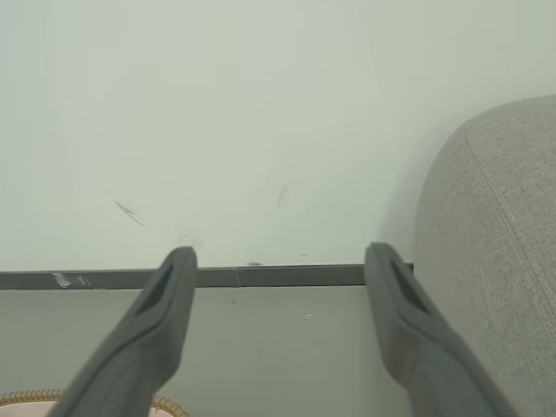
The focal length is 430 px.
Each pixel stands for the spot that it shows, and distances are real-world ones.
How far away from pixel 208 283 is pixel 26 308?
1.205 feet

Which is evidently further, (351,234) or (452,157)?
(351,234)

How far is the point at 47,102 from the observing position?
22.95 inches

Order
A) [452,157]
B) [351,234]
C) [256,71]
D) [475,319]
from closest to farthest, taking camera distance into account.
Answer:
[475,319] → [452,157] → [256,71] → [351,234]

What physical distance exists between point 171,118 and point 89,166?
0.170 meters

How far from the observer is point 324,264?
0.704 m

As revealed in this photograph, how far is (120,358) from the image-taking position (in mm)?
73

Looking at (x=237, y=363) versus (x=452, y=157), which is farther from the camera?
(x=237, y=363)

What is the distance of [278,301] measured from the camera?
71.8 cm

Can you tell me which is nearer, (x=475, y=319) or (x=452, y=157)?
(x=475, y=319)

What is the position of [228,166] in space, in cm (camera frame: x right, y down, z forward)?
(-6.9, -6.0, 60.9)

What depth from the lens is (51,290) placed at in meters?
0.821

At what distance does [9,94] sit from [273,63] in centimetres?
37.7

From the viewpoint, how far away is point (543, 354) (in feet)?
0.748

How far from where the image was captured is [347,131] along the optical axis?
551 mm

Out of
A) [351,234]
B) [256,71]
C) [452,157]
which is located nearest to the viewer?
[452,157]

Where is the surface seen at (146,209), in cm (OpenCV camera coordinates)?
(-21.1, 0.1, 68.1)

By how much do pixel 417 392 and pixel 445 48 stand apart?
478mm

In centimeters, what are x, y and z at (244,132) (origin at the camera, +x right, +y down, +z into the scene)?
(-4.3, -10.1, 57.3)

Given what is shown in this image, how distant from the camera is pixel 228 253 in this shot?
71.7 cm

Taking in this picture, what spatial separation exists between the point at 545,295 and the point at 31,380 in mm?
720

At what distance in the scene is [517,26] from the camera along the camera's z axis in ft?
1.486

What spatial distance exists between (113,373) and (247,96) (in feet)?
1.641
